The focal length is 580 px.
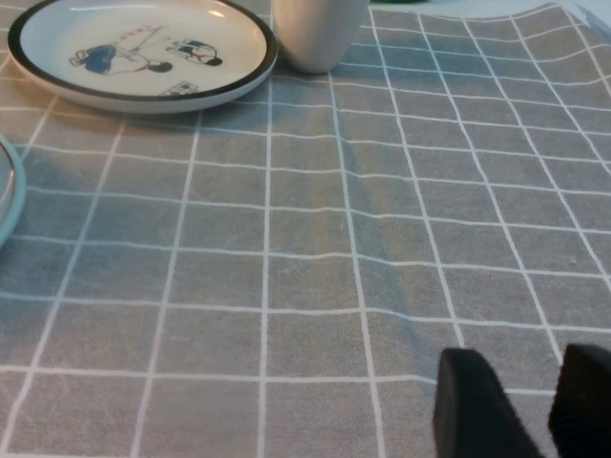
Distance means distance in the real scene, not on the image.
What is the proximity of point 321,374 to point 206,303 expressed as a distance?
67 mm

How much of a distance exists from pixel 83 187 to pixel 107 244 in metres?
0.051

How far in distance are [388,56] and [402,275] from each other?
10.73 inches

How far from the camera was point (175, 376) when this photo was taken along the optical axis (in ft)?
0.812

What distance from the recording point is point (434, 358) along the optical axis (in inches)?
10.62

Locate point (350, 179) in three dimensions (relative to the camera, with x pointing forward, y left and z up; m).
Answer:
(0.371, -0.029, 0.032)

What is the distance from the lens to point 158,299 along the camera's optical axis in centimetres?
27.8

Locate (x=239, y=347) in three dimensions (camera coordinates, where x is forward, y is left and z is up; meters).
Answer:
(0.262, 0.030, -0.054)

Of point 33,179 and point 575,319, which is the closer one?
point 575,319

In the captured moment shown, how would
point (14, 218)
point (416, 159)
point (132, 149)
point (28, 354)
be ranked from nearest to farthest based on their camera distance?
point (28, 354) < point (14, 218) < point (132, 149) < point (416, 159)

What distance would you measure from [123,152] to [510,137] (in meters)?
0.278

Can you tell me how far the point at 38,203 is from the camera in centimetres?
31.7

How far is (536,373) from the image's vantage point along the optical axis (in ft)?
0.895

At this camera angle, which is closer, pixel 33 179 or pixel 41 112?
pixel 33 179

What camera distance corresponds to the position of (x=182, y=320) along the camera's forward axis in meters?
0.270

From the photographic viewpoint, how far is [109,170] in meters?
0.347

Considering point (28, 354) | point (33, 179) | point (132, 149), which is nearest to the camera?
point (28, 354)

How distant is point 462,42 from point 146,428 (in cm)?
46.8

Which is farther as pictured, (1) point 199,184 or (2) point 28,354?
(1) point 199,184

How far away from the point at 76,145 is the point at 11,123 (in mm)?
48

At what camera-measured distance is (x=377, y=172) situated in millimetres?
382

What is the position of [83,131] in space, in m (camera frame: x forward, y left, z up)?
(0.374, 0.142, 0.063)

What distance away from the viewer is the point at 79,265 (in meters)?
0.288
